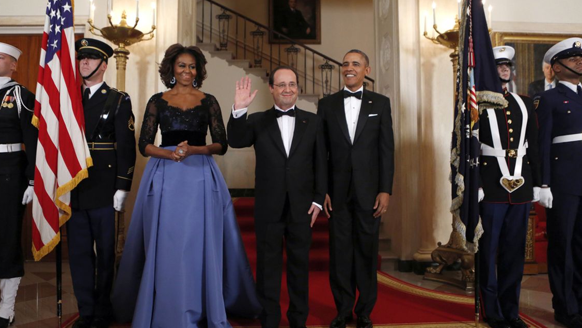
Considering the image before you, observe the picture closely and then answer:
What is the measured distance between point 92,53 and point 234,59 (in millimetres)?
4916

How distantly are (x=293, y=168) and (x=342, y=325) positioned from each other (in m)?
1.14

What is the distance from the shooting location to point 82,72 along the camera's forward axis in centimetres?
319

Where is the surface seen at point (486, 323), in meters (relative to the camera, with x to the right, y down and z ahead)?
(1.40, 1.14, 3.27)

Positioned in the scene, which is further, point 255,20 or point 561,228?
point 255,20

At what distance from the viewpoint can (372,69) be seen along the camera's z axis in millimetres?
9413

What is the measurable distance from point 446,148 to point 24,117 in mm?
3943

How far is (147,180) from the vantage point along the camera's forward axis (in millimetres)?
2910

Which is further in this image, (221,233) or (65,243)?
(65,243)

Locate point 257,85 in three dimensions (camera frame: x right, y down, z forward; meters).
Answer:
(-0.53, -1.27, 7.36)

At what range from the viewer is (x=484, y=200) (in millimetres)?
3204

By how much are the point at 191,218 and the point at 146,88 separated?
2251 mm

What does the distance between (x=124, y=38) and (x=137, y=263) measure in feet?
7.03

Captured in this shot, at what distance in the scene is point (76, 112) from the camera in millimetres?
3114

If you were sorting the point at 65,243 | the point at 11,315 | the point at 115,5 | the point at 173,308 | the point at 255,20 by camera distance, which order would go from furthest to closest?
the point at 255,20
the point at 65,243
the point at 115,5
the point at 11,315
the point at 173,308

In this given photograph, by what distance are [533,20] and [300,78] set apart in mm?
4725

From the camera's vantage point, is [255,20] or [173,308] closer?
[173,308]

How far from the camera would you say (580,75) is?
331cm

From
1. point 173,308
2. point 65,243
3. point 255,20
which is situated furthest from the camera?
point 255,20

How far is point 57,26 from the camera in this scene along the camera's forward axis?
3.26 metres

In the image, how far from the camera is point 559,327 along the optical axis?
10.6 feet

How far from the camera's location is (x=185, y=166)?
290cm

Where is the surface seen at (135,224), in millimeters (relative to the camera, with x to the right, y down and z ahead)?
(-1016, 392, 2963)
